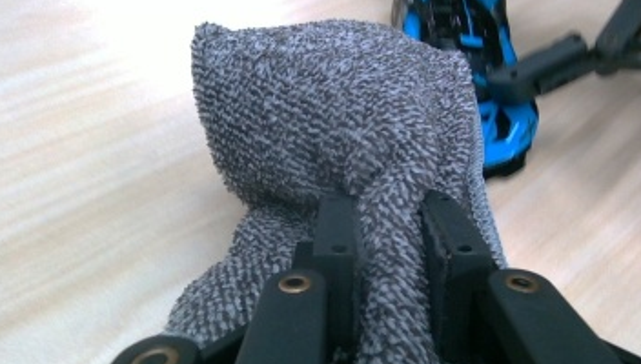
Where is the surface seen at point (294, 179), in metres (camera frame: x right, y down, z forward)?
(-0.006, -0.001, 0.090)

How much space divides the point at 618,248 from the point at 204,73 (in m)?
0.190

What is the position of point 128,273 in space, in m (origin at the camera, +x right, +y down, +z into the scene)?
(-0.071, 0.034, 0.149)

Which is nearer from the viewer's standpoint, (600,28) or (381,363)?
(381,363)

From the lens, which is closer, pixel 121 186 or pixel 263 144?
pixel 263 144

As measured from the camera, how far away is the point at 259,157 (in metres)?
0.091

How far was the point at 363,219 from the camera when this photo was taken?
0.260 ft

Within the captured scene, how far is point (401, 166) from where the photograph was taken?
0.269ft

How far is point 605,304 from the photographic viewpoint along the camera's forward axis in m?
0.156

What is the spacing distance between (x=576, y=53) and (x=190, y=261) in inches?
6.89

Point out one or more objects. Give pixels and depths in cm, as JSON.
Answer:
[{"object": "cloth", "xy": [343, 115], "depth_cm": 8.5}]

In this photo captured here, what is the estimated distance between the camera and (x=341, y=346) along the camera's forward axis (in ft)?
0.227

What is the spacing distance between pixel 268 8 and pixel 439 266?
222 mm

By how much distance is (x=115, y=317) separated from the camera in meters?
0.140

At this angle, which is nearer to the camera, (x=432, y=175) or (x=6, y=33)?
(x=432, y=175)

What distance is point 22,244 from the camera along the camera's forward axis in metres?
0.152

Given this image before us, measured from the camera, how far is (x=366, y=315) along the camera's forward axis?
0.229 ft
